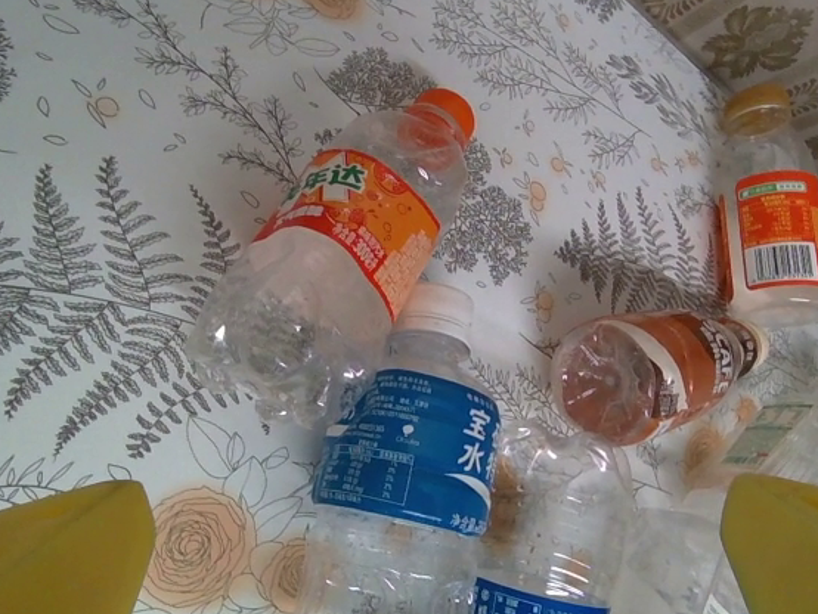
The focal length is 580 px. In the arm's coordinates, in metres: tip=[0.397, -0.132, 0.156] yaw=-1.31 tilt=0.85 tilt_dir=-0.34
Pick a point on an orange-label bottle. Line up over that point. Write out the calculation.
Orange-label bottle: pixel (340, 256)
Going straight down, the gripper lands at: (229, 463)
Gap right in the picture ≈ 0.016 m
Gap up in the picture ≈ 0.065 m
Picture right, in the arm's axes = (cos(yaw), sin(yaw)) = (cos(-1.31), sin(-1.31)) = (0.258, -0.966)
Picture up, in the arm's axes = (-sin(yaw), cos(yaw)) = (0.966, 0.258)
Move = gap right × picture right + gap up × picture up = 0.016 × (0.258, -0.966) + 0.065 × (0.966, 0.258) = (0.067, 0.001) m
New position = tip + move = (0.397, -0.132) + (0.067, 0.001) = (0.464, -0.131) m
Distance to move = √(0.067² + 0.001²) = 0.067 m
Lined up already (within 0.02 m)? 0.067 ≥ 0.02, so no
